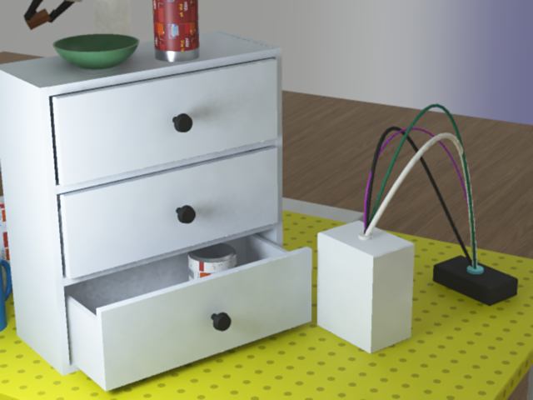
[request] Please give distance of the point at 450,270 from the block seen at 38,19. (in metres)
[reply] roughly 1.20 m
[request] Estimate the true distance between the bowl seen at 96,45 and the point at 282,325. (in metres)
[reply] roughly 0.51 m
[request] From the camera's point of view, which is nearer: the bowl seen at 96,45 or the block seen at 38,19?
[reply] the bowl
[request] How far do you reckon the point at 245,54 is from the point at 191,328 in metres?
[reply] roughly 0.41 m
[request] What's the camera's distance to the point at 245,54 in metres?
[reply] roughly 1.66 m
